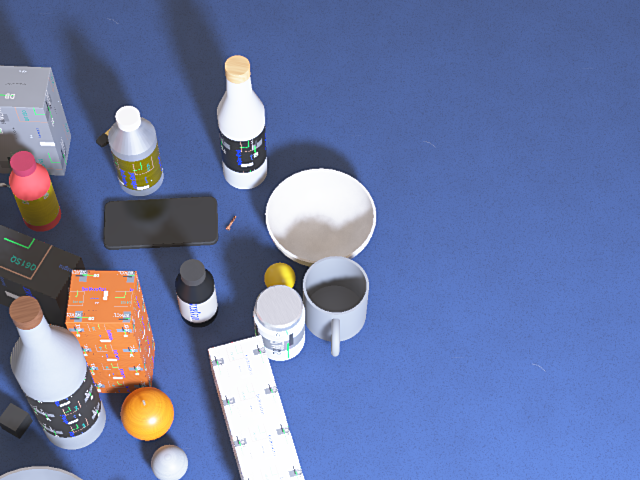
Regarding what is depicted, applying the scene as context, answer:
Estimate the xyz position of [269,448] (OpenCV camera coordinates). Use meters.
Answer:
(-0.058, 0.238, 1.365)

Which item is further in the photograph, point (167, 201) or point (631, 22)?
point (631, 22)

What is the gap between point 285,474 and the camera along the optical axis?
1.350m

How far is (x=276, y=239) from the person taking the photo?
5.080 ft

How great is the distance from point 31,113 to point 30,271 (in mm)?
205

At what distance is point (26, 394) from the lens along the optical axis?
130.9 cm

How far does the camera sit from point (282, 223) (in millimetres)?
1578

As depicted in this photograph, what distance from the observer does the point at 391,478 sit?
1.422m

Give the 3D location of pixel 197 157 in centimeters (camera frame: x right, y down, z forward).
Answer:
(-16.8, -11.3, 164.5)

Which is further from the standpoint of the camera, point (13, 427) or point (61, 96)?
point (61, 96)

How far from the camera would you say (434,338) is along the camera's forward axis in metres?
1.514

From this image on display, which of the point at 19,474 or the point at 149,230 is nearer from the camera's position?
the point at 19,474

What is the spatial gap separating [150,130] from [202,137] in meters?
0.138

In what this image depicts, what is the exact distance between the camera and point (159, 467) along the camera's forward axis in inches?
54.57

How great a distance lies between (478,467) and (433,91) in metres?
0.557

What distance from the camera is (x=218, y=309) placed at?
5.020 feet

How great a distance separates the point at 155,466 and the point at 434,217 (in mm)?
499
